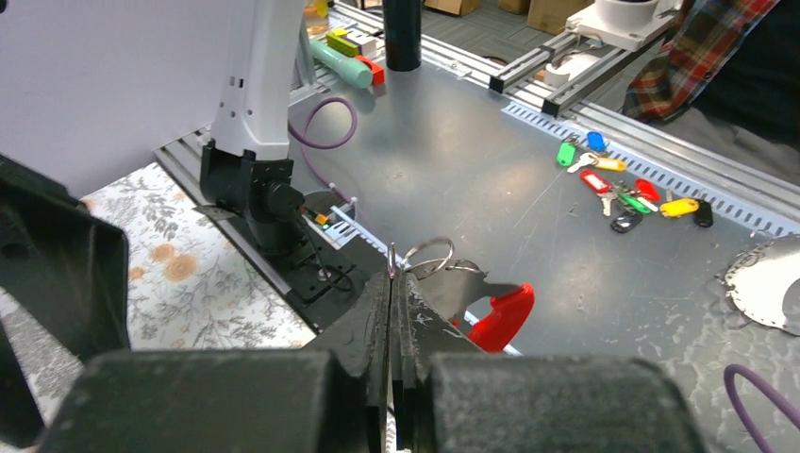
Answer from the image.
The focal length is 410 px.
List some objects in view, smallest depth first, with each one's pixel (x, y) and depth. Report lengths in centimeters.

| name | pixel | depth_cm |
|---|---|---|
| silver metal disc | [763, 282] | 44.8 |
| black key fob | [703, 217] | 50.9 |
| black key fob | [625, 223] | 51.1 |
| yellow key tag | [678, 208] | 52.0 |
| yellow key tag | [602, 162] | 58.8 |
| green key tag | [565, 156] | 59.4 |
| silver key | [590, 159] | 59.5 |
| black cylinder | [402, 18] | 70.7 |
| red block | [378, 73] | 73.7 |

